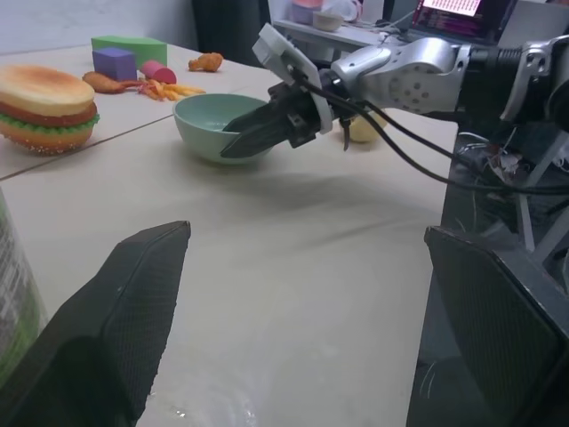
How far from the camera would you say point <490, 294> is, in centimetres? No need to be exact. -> Approximately 7 centimetres
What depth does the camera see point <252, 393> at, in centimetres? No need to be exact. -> Approximately 20 centimetres
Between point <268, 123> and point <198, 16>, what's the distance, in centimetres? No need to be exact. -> Approximately 74 centimetres
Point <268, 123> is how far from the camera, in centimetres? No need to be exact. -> Approximately 33 centimetres
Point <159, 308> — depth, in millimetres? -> Approximately 77 millimetres
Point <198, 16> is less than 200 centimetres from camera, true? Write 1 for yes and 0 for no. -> 1
